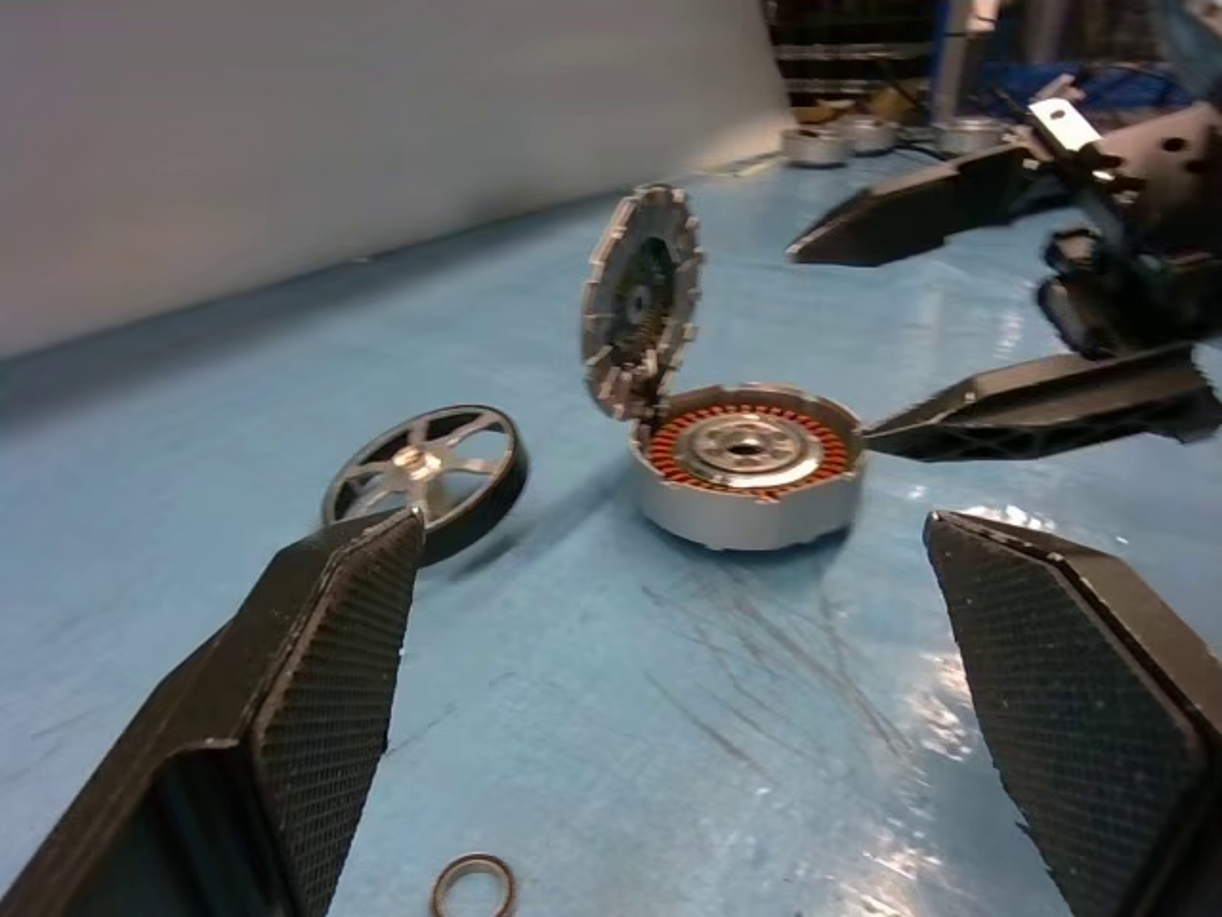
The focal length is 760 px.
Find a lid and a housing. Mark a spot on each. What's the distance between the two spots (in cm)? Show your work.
Lid: pixel (638, 298), depth ≈ 29.8 cm
Housing: pixel (741, 472), depth ≈ 29.1 cm
Offset across the image ≈ 7.9 cm
Depth offset = 29.8 − 29.1 = 0.7 cm
Straight-line distance = √(offset across the image² + depth offset²) = √(7.9² + 0.7²) = 7.9 cm
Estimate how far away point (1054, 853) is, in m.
0.076
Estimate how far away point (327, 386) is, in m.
0.432
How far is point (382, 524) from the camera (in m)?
0.095
